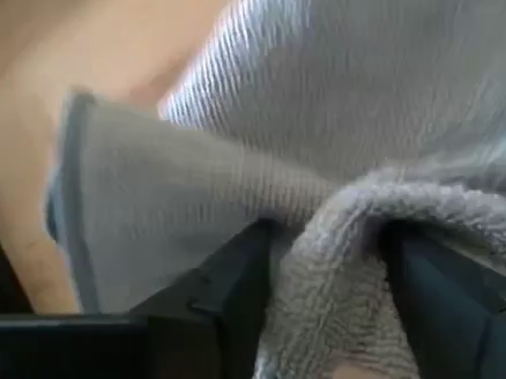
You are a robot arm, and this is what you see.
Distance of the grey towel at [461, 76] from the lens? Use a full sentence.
The camera's distance to the grey towel comes out to 0.094 m.
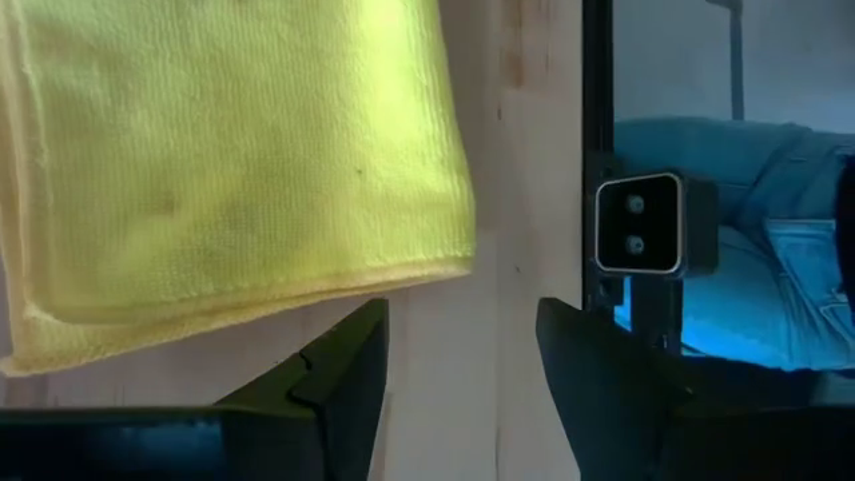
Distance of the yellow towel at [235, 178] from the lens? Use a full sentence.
The camera's distance to the yellow towel comes out to 0.149 m.
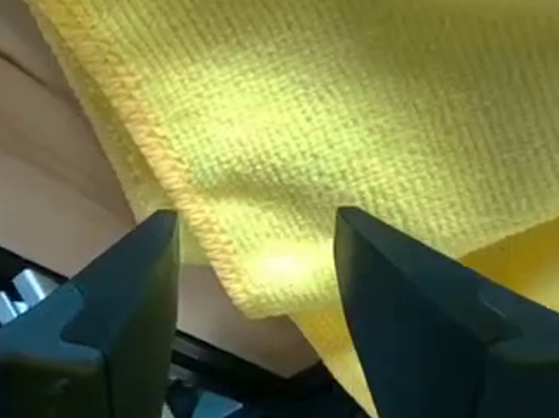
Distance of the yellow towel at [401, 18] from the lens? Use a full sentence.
The camera's distance to the yellow towel comes out to 0.109 m.
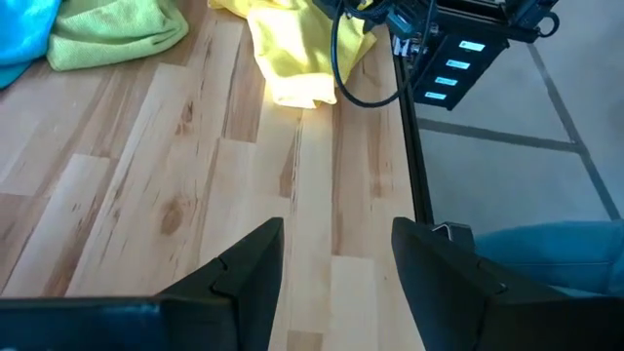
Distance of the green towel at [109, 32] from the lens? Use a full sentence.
The camera's distance to the green towel at [109, 32] comes out to 0.369 m.
